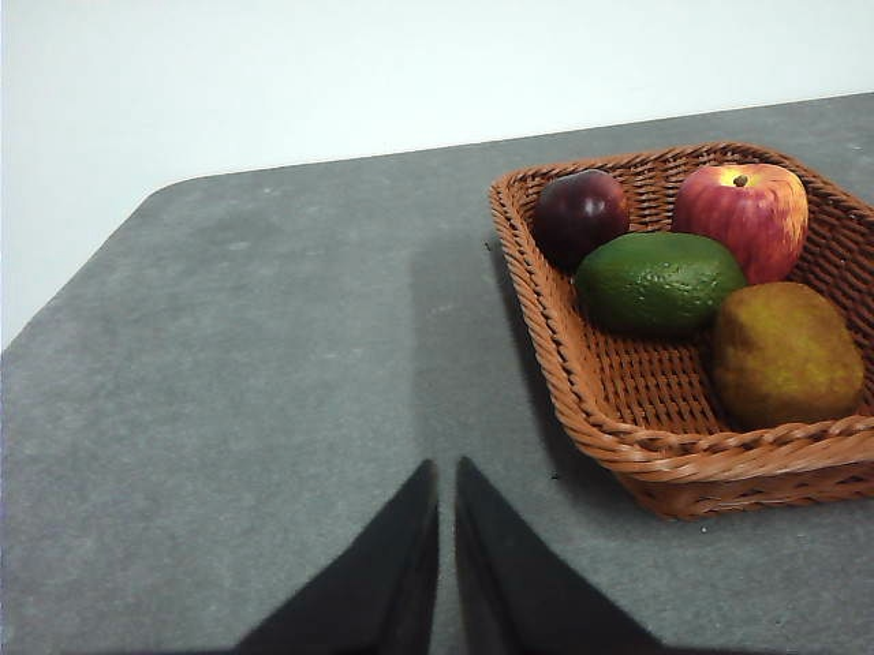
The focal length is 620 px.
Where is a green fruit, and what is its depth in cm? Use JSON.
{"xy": [650, 283], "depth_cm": 31.1}
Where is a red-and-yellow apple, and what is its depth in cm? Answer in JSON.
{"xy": [744, 205], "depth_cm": 32.6}
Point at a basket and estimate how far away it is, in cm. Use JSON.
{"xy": [635, 401], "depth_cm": 30.0}
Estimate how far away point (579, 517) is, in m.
0.257
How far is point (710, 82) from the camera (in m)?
0.689
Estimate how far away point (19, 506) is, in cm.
29.6
